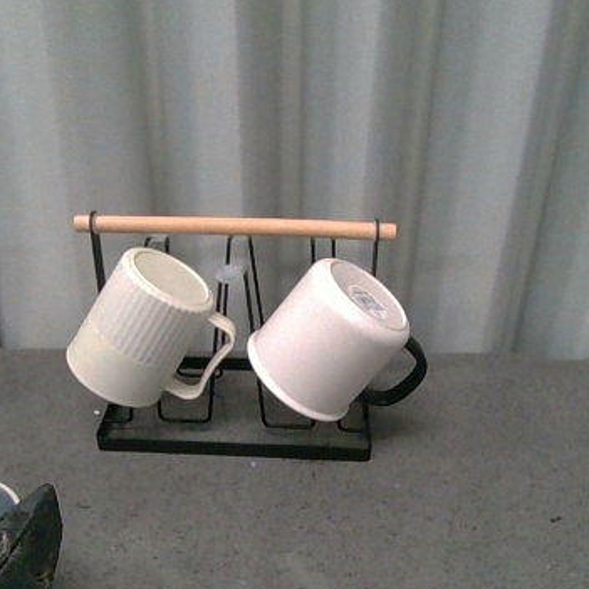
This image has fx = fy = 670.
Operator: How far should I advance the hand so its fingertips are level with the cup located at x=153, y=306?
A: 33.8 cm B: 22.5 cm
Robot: A
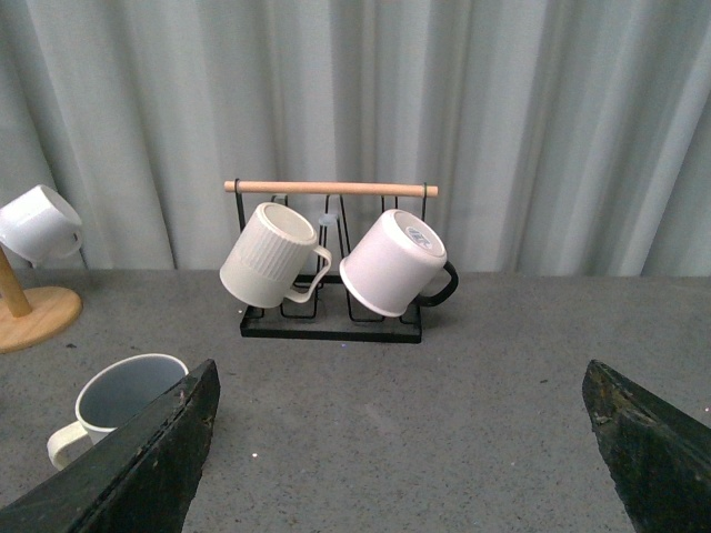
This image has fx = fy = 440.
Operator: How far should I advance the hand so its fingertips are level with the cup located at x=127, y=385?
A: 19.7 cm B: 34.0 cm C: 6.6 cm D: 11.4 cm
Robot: A
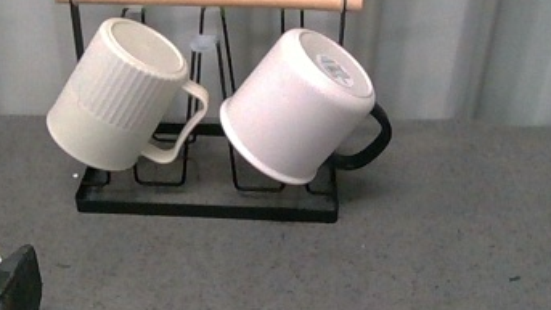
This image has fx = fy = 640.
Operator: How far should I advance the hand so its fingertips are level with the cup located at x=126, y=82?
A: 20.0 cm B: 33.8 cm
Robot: B
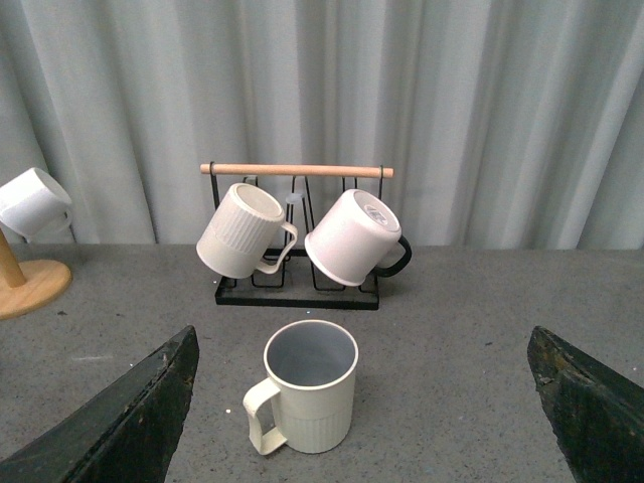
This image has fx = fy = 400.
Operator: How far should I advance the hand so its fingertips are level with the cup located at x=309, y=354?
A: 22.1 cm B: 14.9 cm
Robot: A
